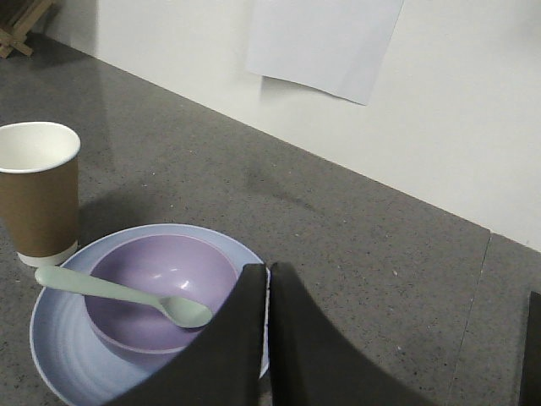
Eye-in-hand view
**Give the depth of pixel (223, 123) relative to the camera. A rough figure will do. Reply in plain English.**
The range from the camera to pixel (223, 123) is 77 centimetres.

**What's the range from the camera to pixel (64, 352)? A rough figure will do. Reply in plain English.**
The camera depth at pixel (64, 352) is 36 centimetres.

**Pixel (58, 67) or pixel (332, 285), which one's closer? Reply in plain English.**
Of pixel (332, 285) and pixel (58, 67), the shallower in depth is pixel (332, 285).

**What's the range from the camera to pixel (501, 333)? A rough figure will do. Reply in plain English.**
The picture puts pixel (501, 333) at a depth of 47 centimetres.

